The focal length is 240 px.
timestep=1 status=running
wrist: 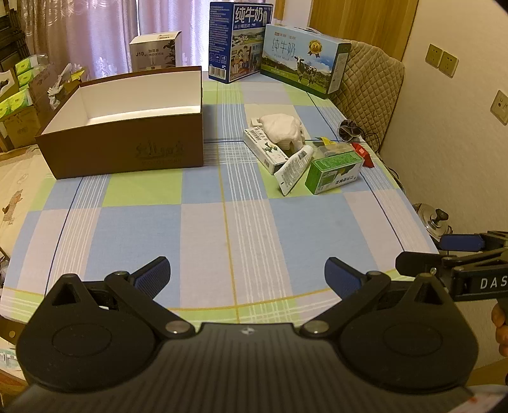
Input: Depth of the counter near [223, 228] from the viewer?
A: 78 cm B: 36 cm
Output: B
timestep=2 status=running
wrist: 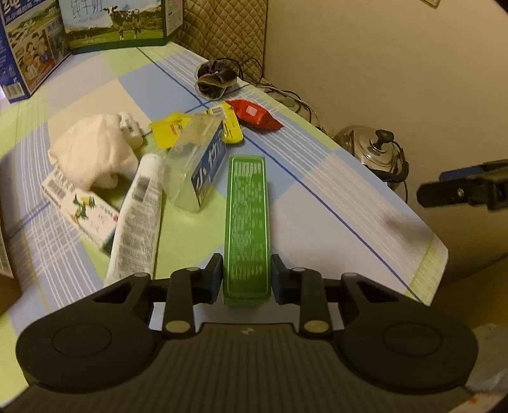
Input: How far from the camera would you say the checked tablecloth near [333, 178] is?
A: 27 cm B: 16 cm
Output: A
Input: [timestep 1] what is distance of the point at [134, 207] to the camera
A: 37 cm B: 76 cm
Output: A
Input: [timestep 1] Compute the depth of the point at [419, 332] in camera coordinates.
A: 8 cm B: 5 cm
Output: B
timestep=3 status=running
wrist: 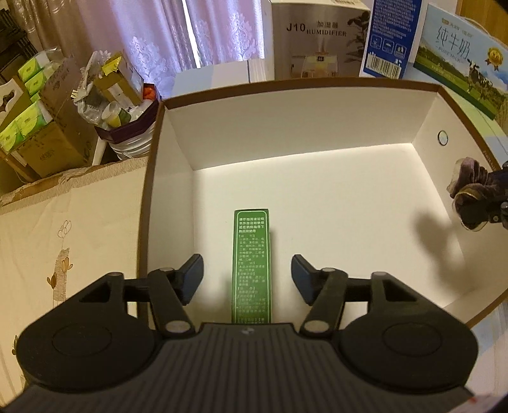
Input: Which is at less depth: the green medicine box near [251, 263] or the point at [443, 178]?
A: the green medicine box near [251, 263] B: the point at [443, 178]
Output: A
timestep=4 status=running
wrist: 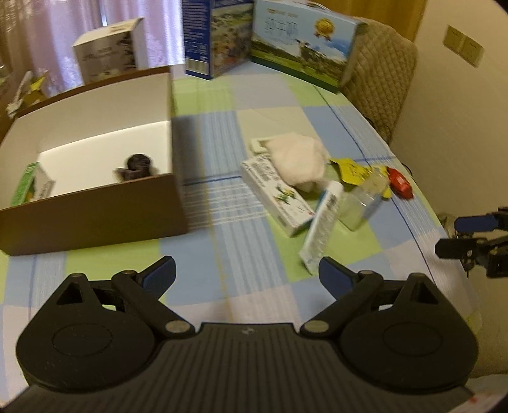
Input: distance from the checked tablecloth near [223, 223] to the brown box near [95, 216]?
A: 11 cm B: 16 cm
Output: B
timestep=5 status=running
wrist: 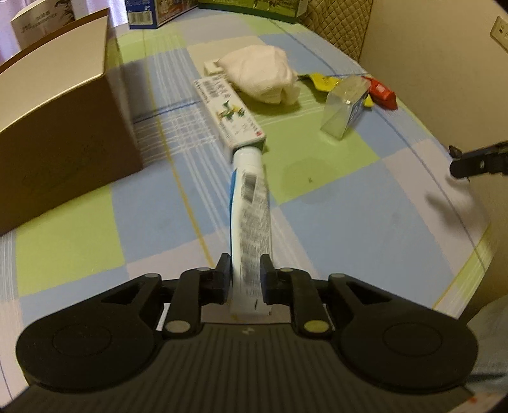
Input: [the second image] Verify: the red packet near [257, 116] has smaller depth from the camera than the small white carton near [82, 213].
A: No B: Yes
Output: A
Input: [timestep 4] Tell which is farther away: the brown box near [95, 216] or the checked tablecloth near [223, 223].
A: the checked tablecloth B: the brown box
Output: A
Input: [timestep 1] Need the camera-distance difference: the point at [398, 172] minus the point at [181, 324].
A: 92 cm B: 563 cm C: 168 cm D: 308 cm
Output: A
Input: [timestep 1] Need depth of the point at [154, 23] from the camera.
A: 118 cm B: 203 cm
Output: A
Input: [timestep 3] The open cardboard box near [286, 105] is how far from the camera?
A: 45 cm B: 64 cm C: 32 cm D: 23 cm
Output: D
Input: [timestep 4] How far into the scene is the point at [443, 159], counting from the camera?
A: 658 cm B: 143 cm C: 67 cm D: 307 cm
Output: C
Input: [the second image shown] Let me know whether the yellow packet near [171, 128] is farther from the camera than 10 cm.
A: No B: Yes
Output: B
